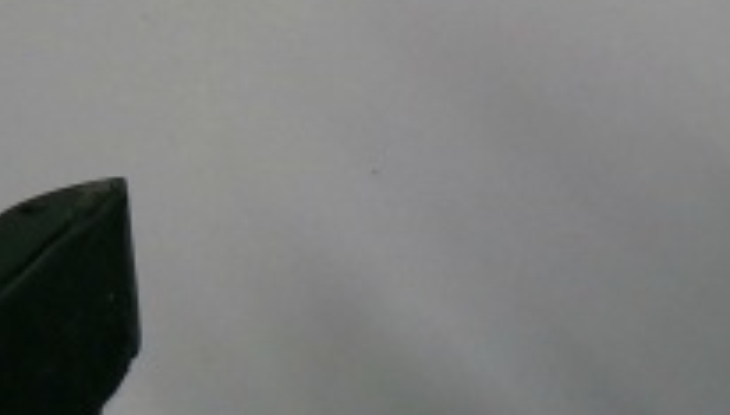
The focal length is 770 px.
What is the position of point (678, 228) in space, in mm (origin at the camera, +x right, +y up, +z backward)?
(63, -4, -149)

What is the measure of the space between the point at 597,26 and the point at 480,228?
0.059 metres

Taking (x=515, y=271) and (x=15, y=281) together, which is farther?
(x=515, y=271)

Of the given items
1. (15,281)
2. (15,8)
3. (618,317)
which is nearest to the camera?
(15,281)

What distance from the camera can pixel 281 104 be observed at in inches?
7.12

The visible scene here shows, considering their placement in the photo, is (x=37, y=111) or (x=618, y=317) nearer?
(x=618, y=317)

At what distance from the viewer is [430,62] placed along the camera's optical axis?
0.588ft

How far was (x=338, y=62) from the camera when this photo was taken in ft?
0.603

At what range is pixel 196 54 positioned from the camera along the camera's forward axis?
193 millimetres

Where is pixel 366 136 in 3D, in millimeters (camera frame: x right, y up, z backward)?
(1, 16, -173)

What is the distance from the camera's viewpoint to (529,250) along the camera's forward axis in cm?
15.3

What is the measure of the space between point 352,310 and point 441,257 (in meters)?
0.020

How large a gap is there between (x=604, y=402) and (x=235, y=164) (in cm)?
9.2

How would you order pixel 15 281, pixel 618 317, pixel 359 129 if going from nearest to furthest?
pixel 15 281
pixel 618 317
pixel 359 129

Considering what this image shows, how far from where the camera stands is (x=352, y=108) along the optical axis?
0.580ft

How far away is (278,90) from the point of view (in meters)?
0.183

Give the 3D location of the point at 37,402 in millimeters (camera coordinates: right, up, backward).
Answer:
(-28, -17, -71)

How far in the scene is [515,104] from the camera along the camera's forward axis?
16.9cm

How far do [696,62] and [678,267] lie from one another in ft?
0.167

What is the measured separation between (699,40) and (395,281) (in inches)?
3.52

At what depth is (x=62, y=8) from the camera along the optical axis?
0.209 metres

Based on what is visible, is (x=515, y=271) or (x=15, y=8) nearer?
(x=515, y=271)

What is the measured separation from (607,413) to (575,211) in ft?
0.132
